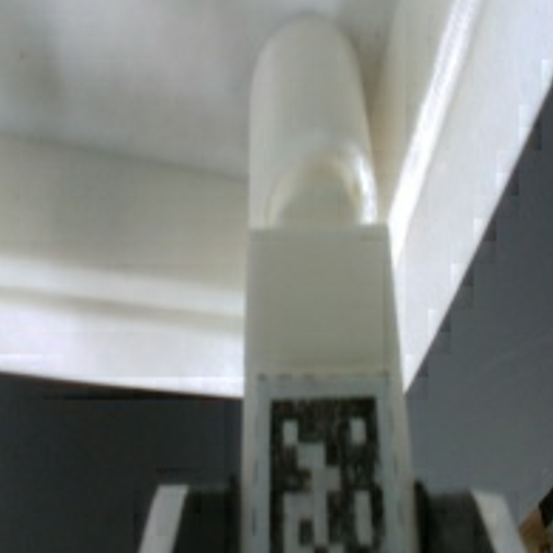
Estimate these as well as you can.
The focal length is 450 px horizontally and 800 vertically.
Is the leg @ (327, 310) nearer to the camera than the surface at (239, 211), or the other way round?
leg @ (327, 310)

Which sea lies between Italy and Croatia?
The Adriatic Sea lies between Italy and Croatia.

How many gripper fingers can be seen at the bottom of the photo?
Two

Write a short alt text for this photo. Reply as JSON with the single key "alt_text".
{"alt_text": "Close-up of a white post with a square-patterned marker between gripper fingers, in front of a white object with raised edges"}

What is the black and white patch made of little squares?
A printed fiducial marker

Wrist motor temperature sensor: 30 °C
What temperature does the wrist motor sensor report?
30 °C

